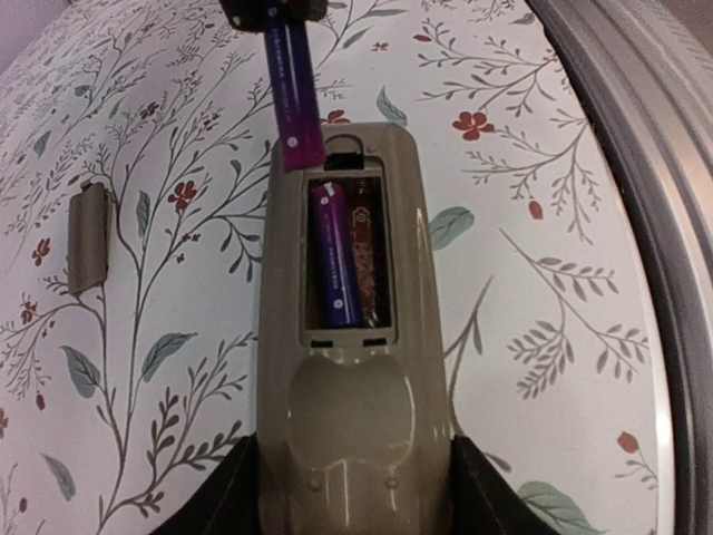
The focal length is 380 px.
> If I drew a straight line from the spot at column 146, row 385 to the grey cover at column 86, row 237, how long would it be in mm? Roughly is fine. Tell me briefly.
approx 81 mm
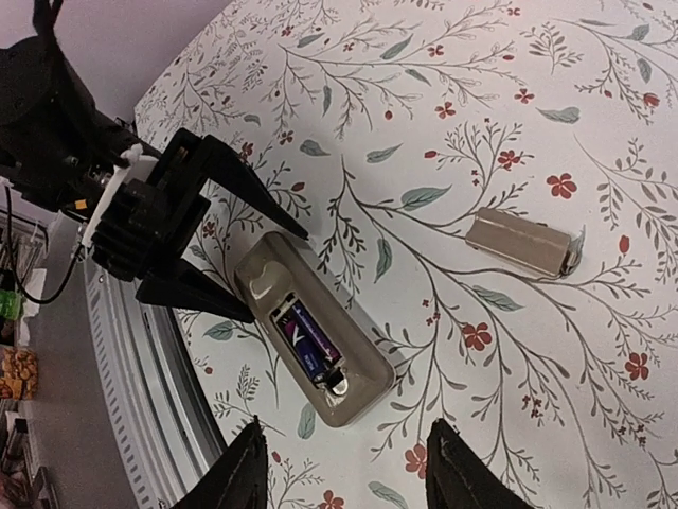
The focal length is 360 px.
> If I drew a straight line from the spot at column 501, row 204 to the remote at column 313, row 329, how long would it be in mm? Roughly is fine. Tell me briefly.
approx 128 mm
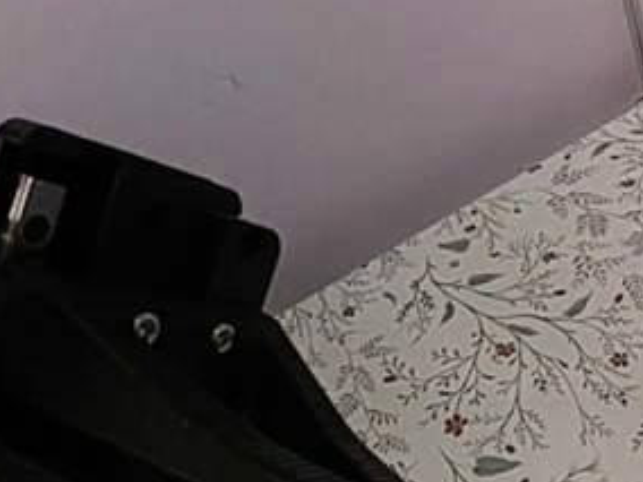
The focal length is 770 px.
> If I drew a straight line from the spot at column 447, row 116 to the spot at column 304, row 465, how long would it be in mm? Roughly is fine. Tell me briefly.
approx 689 mm
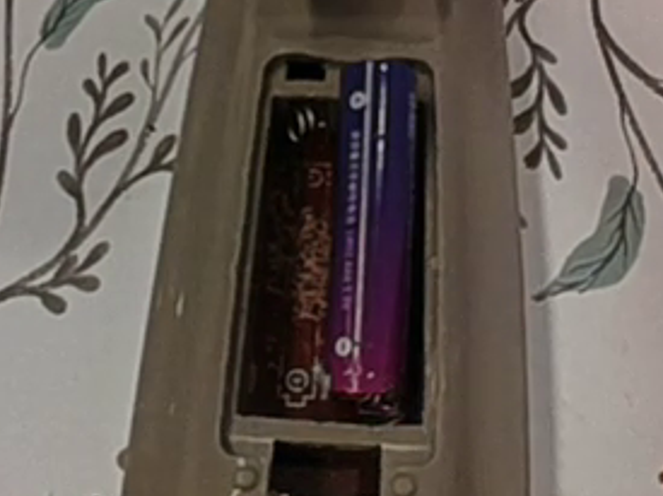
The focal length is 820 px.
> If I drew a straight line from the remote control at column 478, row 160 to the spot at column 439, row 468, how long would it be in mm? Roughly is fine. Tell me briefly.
approx 43 mm
